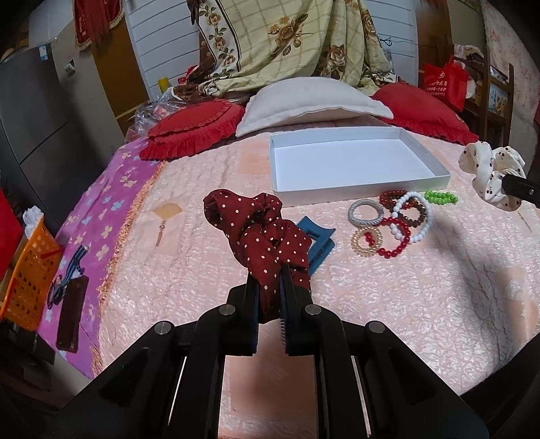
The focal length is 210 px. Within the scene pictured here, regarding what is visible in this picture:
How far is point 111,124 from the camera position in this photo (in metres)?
1.103

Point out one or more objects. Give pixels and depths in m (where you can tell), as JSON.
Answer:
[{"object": "gold coil tie", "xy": [366, 238]}, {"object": "grey hair tie", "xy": [366, 211]}, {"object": "dark red dotted scrunchie", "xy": [260, 230], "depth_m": 0.133}, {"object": "bedspread", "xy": [388, 304], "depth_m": 0.189}, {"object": "shallow white box", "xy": [358, 192], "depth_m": 0.297}, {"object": "green bead strand", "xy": [440, 197]}]

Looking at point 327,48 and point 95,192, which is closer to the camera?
point 95,192

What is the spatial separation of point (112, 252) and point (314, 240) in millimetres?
368

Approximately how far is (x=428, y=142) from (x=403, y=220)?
352 mm

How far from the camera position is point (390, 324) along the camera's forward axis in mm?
174

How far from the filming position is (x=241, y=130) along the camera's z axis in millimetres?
509

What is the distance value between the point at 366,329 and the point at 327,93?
558 millimetres

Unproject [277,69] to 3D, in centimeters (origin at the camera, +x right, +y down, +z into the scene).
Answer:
(4.7, -71.3, 79.1)

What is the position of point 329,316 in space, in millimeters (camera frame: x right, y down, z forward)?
(23, 36, 70)

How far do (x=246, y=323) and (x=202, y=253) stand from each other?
0.228m

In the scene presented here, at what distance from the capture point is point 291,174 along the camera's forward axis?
0.377m

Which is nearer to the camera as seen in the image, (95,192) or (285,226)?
(285,226)

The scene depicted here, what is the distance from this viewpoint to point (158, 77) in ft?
3.058

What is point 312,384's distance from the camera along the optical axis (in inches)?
5.90

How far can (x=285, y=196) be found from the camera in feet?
1.006

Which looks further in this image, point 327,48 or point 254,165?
point 327,48

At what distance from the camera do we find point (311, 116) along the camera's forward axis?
483 mm
